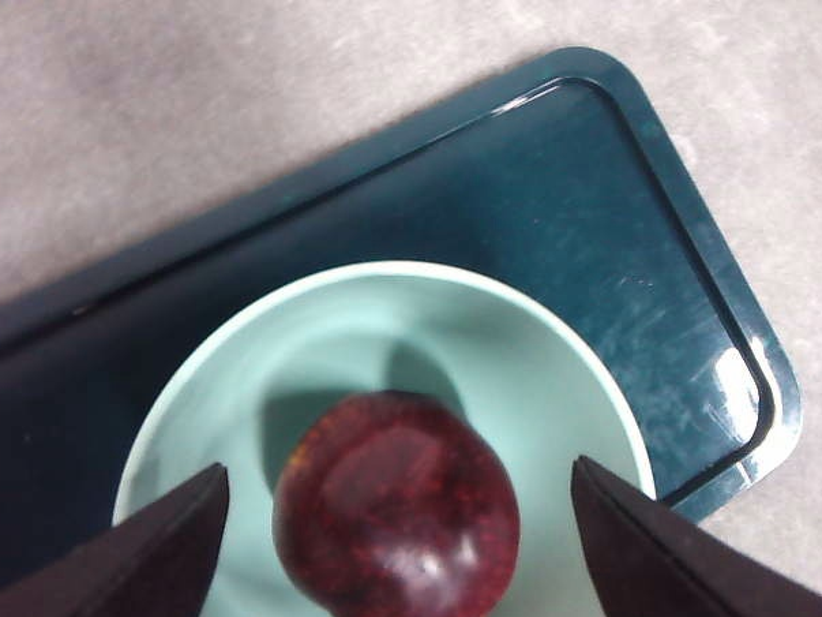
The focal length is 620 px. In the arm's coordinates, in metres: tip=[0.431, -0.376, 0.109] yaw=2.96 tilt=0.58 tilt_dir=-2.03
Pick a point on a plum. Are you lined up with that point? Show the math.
Plum: at (398, 516)
Where the gripper would land: (393, 474)
Offset right in the picture ≈ 0.001 m
Offset up in the picture ≈ -0.009 m
Picture right, in the arm's axes = (cos(yaw), sin(yaw)) = (cos(2.96), sin(2.96)) = (-0.984, 0.181)
Picture up, in the arm's axes = (-sin(yaw), cos(yaw)) = (-0.181, -0.984)
Move = offset right · picture right + offset up · picture up = 0.001 · (-0.984, 0.181) + (-0.009) · (-0.181, -0.984) = (0.001, 0.009) m
Goal = tip + move = (0.431, -0.376) + (0.001, 0.009) = (0.432, -0.367) m
Distance to move = √(0.001² + 0.009²) = 0.009 m
Lined up (within 0.02 m)? 0.009 < 0.02, so yes
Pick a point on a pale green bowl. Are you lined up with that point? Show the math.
Pale green bowl: at (555, 370)
Where the gripper would land: (393, 474)
Offset right in the picture ≈ 0.045 m
Offset up in the picture ≈ 0.027 m
Picture right, in the arm's axes = (cos(yaw), sin(yaw)) = (cos(2.96), sin(2.96)) = (-0.984, 0.181)
Picture up, in the arm's axes = (-sin(yaw), cos(yaw)) = (-0.181, -0.984)
Move = offset right · picture right + offset up · picture up = 0.045 · (-0.984, 0.181) + 0.027 · (-0.181, -0.984) = (-0.049, -0.018) m
Goal = tip + move = (0.431, -0.376) + (-0.049, -0.018) = (0.382, -0.394) m
Distance to move = √((-0.049)² + (-0.018)²) = 0.052 m
Lined up (within 0.02 m)? 0.052 ≥ 0.02, so no
